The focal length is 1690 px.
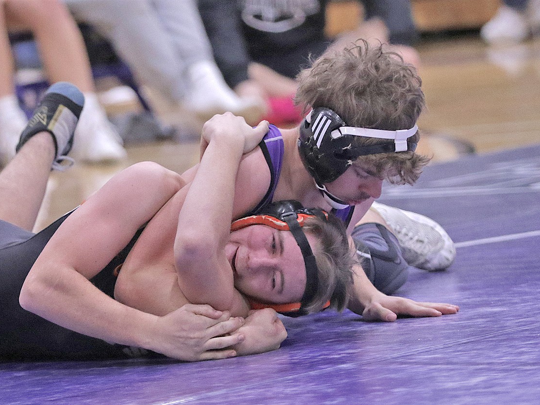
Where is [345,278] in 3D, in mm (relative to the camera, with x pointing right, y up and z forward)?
(162, -163, 3621)

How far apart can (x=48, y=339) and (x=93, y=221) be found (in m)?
0.38

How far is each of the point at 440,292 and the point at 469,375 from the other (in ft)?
5.33

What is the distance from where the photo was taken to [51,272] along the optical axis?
335 centimetres

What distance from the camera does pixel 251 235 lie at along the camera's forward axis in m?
3.48

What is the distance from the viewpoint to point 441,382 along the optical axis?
8.60 ft

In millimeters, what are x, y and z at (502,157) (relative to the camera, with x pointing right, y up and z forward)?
(1166, 226, 8452)

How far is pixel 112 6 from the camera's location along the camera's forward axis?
419 inches

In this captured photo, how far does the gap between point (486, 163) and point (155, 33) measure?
340cm

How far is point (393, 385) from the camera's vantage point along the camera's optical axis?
8.67 ft

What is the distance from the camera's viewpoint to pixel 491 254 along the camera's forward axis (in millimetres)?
4851

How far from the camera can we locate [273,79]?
12.4 metres

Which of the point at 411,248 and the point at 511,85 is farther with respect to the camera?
the point at 511,85

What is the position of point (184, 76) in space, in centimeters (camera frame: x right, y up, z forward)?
(-59, 86, 1158)

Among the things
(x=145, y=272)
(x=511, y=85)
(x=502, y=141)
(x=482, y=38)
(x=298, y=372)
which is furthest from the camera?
(x=482, y=38)

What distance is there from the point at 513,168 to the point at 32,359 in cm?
432

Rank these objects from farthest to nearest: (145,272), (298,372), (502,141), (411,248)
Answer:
(502,141) → (411,248) → (145,272) → (298,372)

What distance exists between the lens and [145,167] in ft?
11.5

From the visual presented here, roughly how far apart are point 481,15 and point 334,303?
22.0 m

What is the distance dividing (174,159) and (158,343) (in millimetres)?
6384

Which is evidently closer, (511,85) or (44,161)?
(44,161)

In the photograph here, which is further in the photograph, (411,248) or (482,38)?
(482,38)

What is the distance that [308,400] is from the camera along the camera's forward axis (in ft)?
8.40
